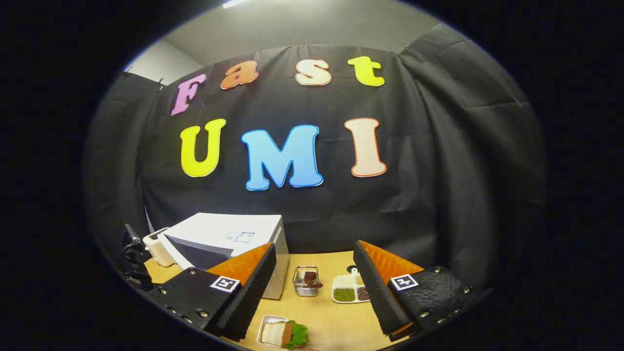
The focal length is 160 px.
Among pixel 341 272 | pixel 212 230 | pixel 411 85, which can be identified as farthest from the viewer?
pixel 411 85

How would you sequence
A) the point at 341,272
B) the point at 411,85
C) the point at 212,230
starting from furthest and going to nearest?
the point at 411,85, the point at 341,272, the point at 212,230

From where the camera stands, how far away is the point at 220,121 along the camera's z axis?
617 mm

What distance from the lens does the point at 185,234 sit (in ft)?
1.146

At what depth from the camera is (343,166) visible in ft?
2.231

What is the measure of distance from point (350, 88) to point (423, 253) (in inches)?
42.46

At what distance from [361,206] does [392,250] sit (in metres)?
0.341

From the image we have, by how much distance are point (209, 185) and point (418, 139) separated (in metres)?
1.056

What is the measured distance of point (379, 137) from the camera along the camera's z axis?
664mm

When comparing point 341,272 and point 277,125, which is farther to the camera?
point 277,125

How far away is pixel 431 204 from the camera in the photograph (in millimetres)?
602

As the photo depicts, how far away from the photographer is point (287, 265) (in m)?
0.545

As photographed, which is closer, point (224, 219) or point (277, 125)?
point (224, 219)

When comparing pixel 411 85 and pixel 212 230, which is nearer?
pixel 212 230

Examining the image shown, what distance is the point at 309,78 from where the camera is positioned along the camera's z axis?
0.639 m

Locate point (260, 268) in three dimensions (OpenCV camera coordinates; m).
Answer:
(-0.039, 0.076, 0.094)

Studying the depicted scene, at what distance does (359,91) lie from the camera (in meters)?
0.653

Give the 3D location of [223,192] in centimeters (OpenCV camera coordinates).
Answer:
(-42.8, 7.3, 65.6)

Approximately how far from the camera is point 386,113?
2.137 ft

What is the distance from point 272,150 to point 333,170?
0.291 m

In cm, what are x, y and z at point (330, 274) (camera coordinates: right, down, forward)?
(6.9, 42.0, 49.4)

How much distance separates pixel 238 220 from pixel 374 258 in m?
0.547

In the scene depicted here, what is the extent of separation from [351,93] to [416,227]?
2.753 feet
